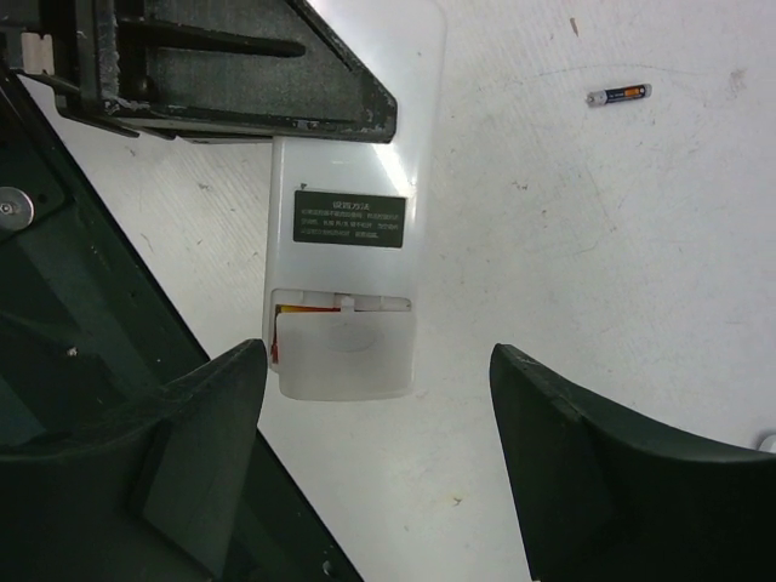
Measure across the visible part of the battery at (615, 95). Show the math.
Real span ≈ 4.5 cm
Opposite edges: (587, 100), (651, 89)
Span in pixels = √((651 - 587)² + (100 - 89)²) = 65 px
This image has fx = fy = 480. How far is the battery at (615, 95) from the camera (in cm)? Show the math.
Depth = focal length · real span / span in pixels = 480 · 4.5 / 65 = 33.2 cm
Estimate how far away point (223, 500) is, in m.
0.109
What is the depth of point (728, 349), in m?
0.395
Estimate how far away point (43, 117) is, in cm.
31.5
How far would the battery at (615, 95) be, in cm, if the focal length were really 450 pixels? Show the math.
Depth = focal length · real span / span in pixels = 450 · 4.5 / 65 = 31.2 cm
